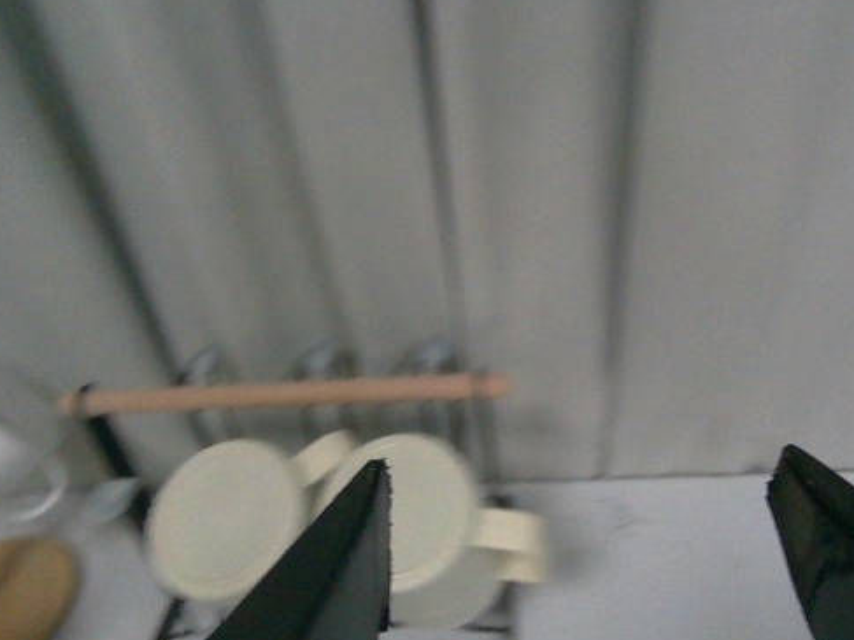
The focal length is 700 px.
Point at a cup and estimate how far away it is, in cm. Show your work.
Position in the image: (460, 547)
Edge pixels: (386, 437), (488, 605)
Span in the image = √((488 − 386)² + (605 − 437)²) = 197 px
Actual span ≈ 8.9 cm
Distance from the camera = focal length × actual span ÷ span in the image = 700 × 8.9 ÷ 197 = 31.6 cm
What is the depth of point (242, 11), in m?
0.301
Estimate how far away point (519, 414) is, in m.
0.451
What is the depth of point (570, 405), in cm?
44.8
